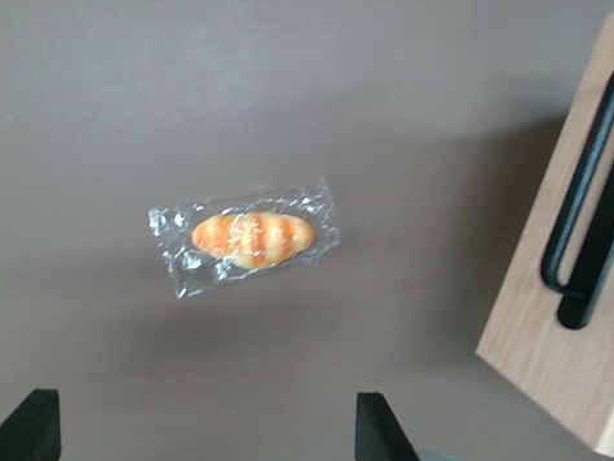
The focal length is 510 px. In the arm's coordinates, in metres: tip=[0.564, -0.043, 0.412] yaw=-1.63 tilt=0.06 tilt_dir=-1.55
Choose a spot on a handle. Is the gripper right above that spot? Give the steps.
Handle: at (606, 228)
Spot straight below the gripper: (206, 202)
Gap right in the image ~ 0.267 m
Gap up in the image ~ 0.011 m (as if seen from straight overhead; perspective puts the point's pixel below the landing spot)
Image right, in the arm's axes = (cos(yaw), sin(yaw)) = (cos(-1.63), sin(-1.63)) = (-0.059, -0.998)
Image up, in the arm's axes = (-sin(yaw), cos(yaw)) = (0.998, -0.059)
Move = gap right * image right + gap up * image up = 0.267 * (-0.059, -0.998) + 0.011 * (0.998, -0.059) = (-0.005, -0.267) m
New position = tip + move = (0.564, -0.043) + (-0.005, -0.267) = (0.559, -0.310) m
Distance to move = sqrt((-0.005)**2 + (-0.267)**2) = 0.267 m
Lined up (within 0.02 m)? 0.267 >= 0.02, so no
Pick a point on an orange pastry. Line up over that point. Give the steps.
Orange pastry: at (254, 238)
Spot straight below the gripper: (206, 202)
Gap right in the image ~ 0.051 m
Gap up in the image ~ -0.036 m
Image right, in the arm's axes = (cos(yaw), sin(yaw)) = (cos(-1.63), sin(-1.63)) = (-0.059, -0.998)
Image up, in the arm's axes = (-sin(yaw), cos(yaw)) = (0.998, -0.059)
Move = gap right * image right + gap up * image up = 0.051 * (-0.059, -0.998) + (-0.036) * (0.998, -0.059) = (-0.039, -0.049) m
New position = tip + move = (0.564, -0.043) + (-0.039, -0.049) = (0.525, -0.092) m
Distance to move = sqrt((-0.039)**2 + (-0.049)**2) = 0.063 m
Already lined up (within 0.02 m)? 0.063 >= 0.02, so no
